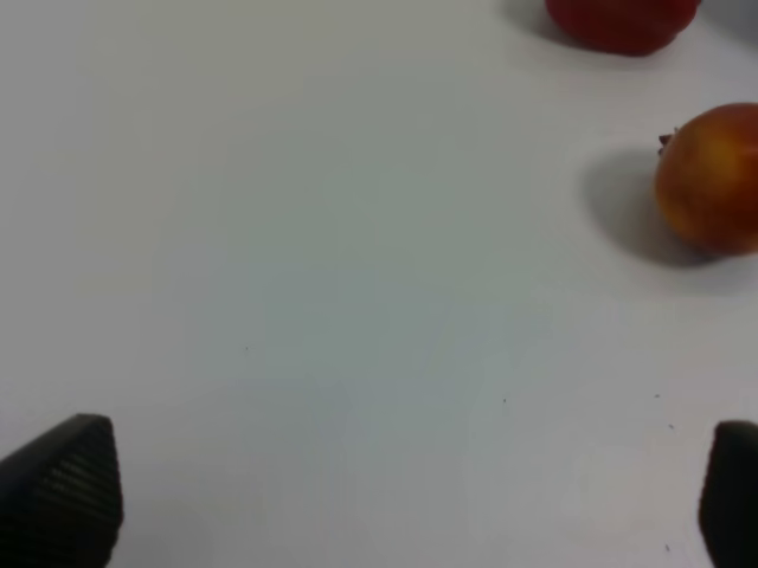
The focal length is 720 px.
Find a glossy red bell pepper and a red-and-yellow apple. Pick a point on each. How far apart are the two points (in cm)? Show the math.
Glossy red bell pepper: pixel (622, 20), depth ~ 47.1 cm
Red-and-yellow apple: pixel (712, 179), depth ~ 36.9 cm
Difference across the image ~ 11.7 cm
Depth difference = 47.1 - 36.9 = 10.2 cm
Distance = sqrt(difference across the image**2 + depth difference**2) = sqrt(11.7**2 + 10.2**2) = 15.5 cm
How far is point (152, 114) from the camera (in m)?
0.468
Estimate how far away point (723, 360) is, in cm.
37.2
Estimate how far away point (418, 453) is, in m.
0.344
